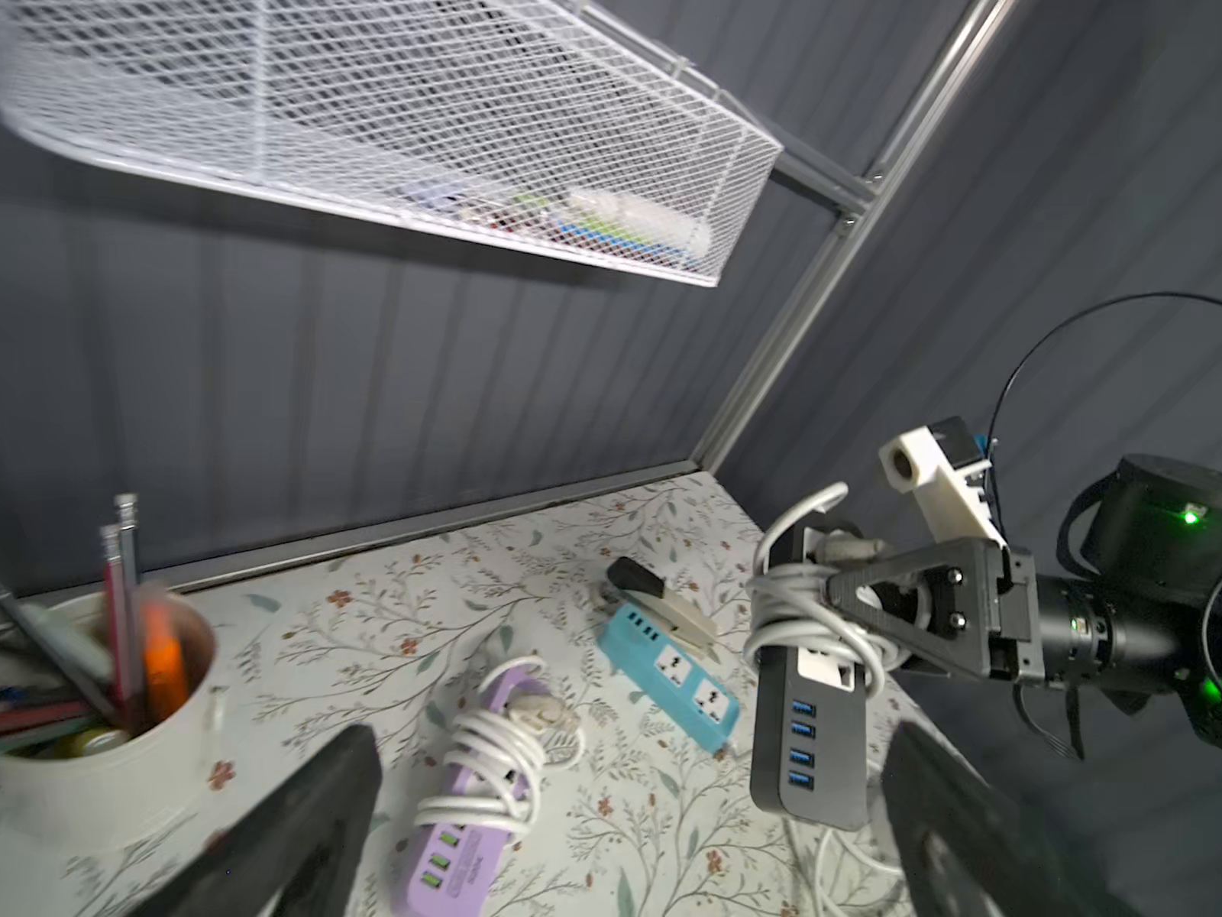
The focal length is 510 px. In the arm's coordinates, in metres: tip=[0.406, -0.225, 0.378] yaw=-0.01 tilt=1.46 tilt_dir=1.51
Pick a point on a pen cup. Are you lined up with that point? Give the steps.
Pen cup: at (101, 800)
Where the gripper would land if it went straight down: below the image
Error right in the image ≈ -0.179 m
Error up in the image ≈ 0.080 m
Image right, in the arm's axes = (cos(yaw), sin(yaw)) = (cos(-0.01), sin(-0.01)) = (1.000, -0.010)
Image up, in the arm's axes = (-sin(yaw), cos(yaw)) = (0.010, 1.000)
Move = error right × image right + error up × image up = -0.179 × (1.000, -0.010) + 0.080 × (0.010, 1.000) = (-0.178, 0.082) m
New position = tip + move = (0.406, -0.225) + (-0.178, 0.082) = (0.228, -0.143) m
Distance to move = √((-0.178)² + 0.082²) = 0.196 m
Lined up (within 0.02 m)? 0.196 ≥ 0.02, so no
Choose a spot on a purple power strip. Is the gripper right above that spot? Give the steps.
Purple power strip: at (447, 880)
Where the gripper would land if it went straight down: below the image
Error right in the image ≈ 0.007 m
Error up in the image ≈ 0.077 m
Image right, in the arm's axes = (cos(yaw), sin(yaw)) = (cos(-0.01), sin(-0.01)) = (1.000, -0.010)
Image up, in the arm's axes = (-sin(yaw), cos(yaw)) = (0.010, 1.000)
Move = error right × image right + error up × image up = 0.007 × (1.000, -0.010) + 0.077 × (0.010, 1.000) = (0.008, 0.077) m
New position = tip + move = (0.406, -0.225) + (0.008, 0.077) = (0.414, -0.148) m
Distance to move = √(0.008² + 0.077²) = 0.077 m
Lined up (within 0.02 m)? 0.077 ≥ 0.02, so no
